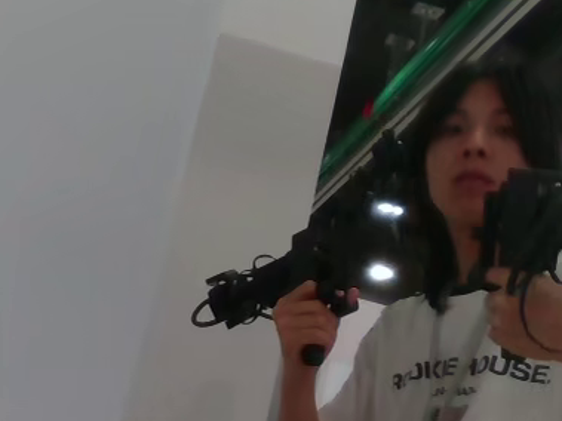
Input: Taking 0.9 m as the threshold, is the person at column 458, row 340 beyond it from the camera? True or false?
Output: true
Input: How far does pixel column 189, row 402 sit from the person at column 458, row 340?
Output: 0.91 m
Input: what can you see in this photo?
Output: a long-haired person in a printed t-shirt holding two black handheld devices with cables, next to a pale wall, with bright lights and a green strip behind.
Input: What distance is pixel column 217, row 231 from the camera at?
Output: 2.02 m
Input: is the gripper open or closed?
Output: can't tell, since no gripper jaws are clearly visible at the edge of the photo.
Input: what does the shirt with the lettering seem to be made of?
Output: soft fabric, maybe cotton
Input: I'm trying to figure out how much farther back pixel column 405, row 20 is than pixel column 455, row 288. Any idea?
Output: 4.08 m
